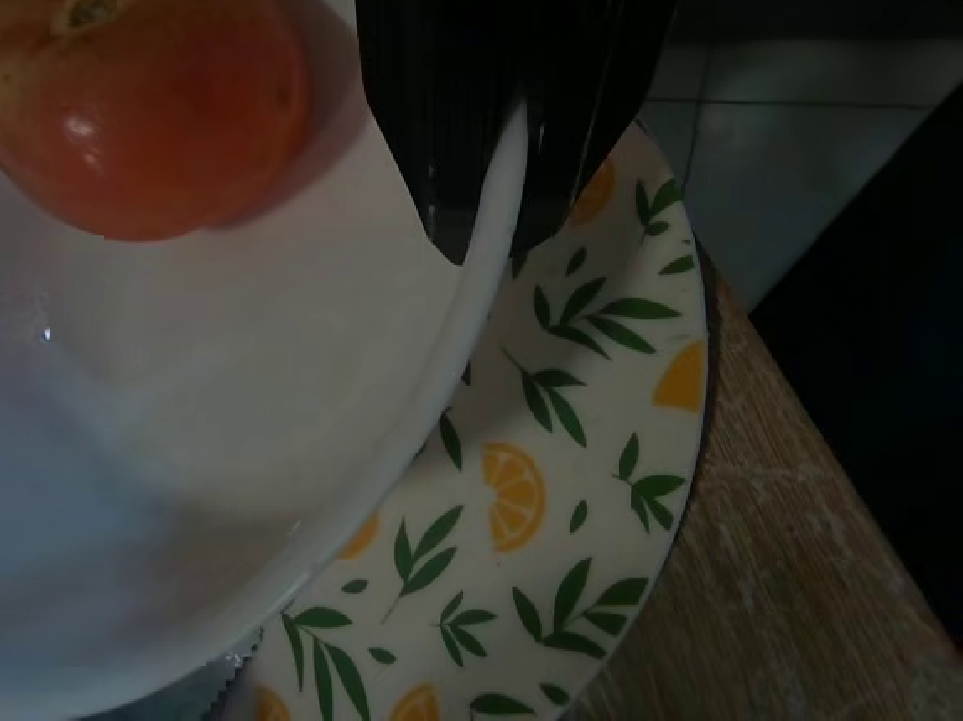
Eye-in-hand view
What does the orange fruit seen at <517, 510> measure across, in inches? Just the number. -> 0.4
How do the orange-red round fruit seen at <141, 99> and the white bowl seen at <145, 431> compare, which is closer to the camera? -> orange-red round fruit
I'd like the distance from the camera to the orange fruit seen at <517, 510>. Give it in inches. Just the number. -> 5.2
Can you tell how far the leaf-patterned plate seen at <480, 599> is from the camera, in inches? Just the number. -> 5.2
Next, the distance between the white bowl seen at <145, 431> and the orange-red round fruit seen at <141, 99>. Give it in inches. Just the number. -> 2.8
Need to know how long the orange fruit seen at <517, 510> is before moving on. Give it in inches. Just the number. -> 0.8
